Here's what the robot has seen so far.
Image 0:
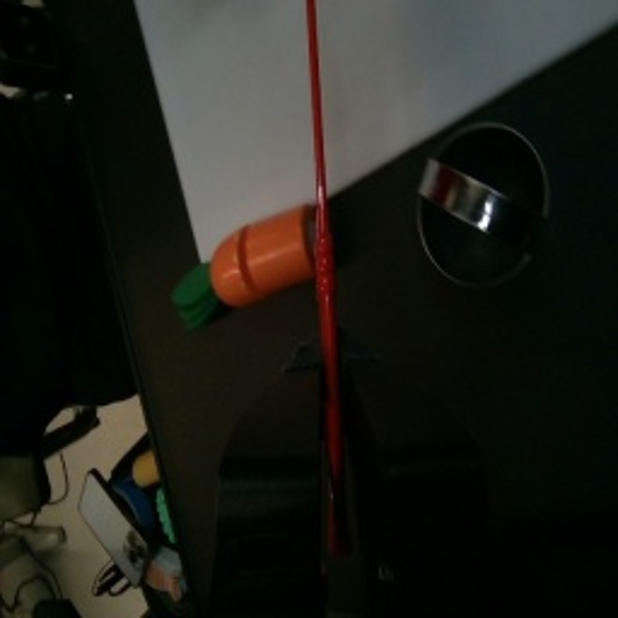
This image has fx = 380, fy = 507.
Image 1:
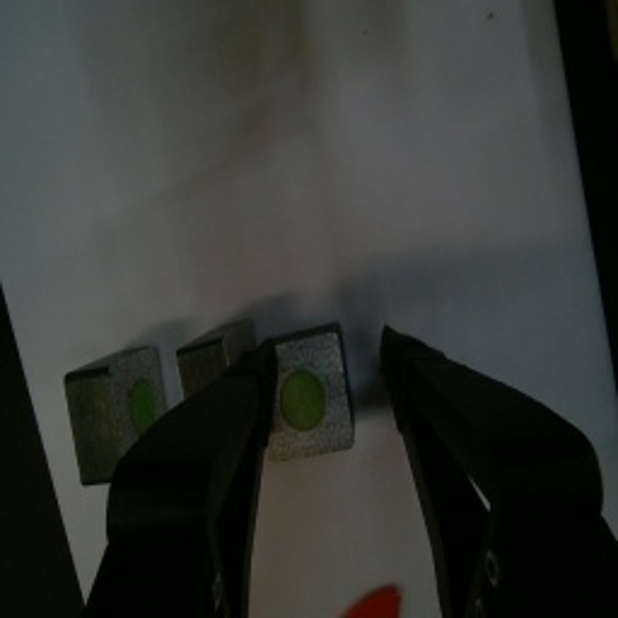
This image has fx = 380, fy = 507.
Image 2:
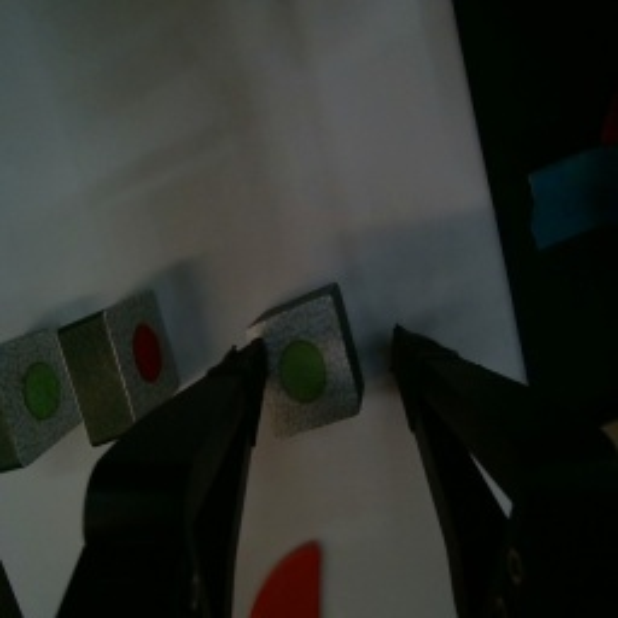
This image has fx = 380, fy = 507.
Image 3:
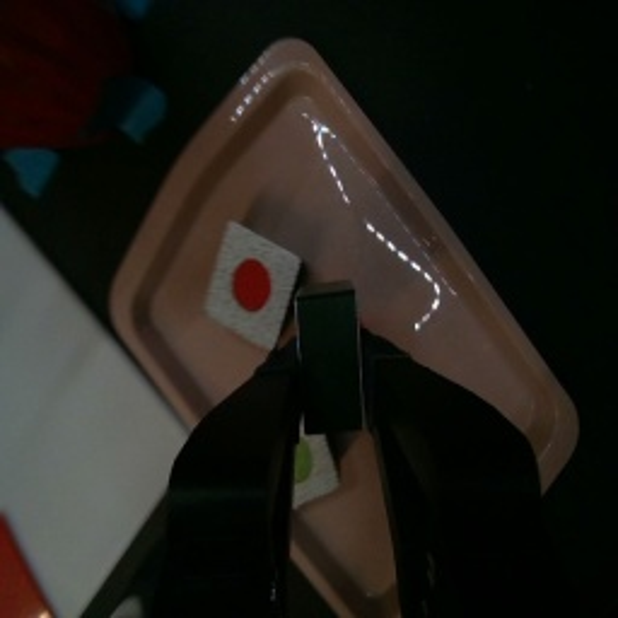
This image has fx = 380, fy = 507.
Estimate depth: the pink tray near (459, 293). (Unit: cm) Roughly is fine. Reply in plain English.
The camera sees the pink tray near (459, 293) at a depth of 19 centimetres.
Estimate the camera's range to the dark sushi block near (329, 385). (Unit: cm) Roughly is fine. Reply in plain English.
The range from the camera to the dark sushi block near (329, 385) is 11 centimetres.
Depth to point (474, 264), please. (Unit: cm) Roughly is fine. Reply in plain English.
The scene depth at point (474, 264) is 18 centimetres.
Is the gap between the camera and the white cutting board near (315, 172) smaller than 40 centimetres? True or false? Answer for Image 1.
True
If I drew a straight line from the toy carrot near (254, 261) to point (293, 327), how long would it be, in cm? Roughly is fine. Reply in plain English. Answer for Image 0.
The segment joining the toy carrot near (254, 261) and point (293, 327) has a length of 5 centimetres.
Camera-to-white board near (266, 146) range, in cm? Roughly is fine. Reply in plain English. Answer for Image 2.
The white board near (266, 146) appears at a camera distance of 15 centimetres.
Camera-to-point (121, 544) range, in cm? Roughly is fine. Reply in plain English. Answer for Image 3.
The distance between the lens and point (121, 544) is 22 centimetres.
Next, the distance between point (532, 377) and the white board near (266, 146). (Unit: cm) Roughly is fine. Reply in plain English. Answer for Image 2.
The actual distance between point (532, 377) and the white board near (266, 146) is close to 13 centimetres.
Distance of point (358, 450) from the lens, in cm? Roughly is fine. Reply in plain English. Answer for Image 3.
Point (358, 450) lies at roughly 20 centimetres from the camera.
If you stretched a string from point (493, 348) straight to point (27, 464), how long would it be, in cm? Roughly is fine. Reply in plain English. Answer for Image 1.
Measured point to point, point (493, 348) and point (27, 464) are 24 centimetres apart.
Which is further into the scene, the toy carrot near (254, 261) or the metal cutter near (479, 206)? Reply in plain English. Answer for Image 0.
Between the toy carrot near (254, 261) and the metal cutter near (479, 206), the greater distance from the camera belongs to the toy carrot.
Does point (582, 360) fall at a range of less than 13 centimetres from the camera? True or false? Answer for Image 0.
False
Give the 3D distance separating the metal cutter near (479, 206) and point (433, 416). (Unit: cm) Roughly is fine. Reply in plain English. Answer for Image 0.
In the real scene, the metal cutter near (479, 206) and point (433, 416) are separated by 8 centimetres, point to point.
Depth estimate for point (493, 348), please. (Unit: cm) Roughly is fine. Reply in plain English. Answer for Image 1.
The photo places point (493, 348) at a depth of 16 centimetres.
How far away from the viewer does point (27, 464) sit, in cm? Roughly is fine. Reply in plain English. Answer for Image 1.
The camera is separated from point (27, 464) by 20 centimetres.
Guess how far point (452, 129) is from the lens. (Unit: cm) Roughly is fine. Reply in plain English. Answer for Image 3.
Point (452, 129) appears at a camera distance of 19 centimetres.
